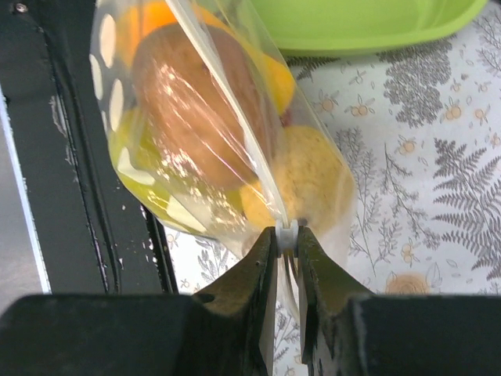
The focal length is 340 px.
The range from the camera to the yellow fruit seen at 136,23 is 18.3 centimeters.
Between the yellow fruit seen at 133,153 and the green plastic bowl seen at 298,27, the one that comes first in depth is the yellow fruit.
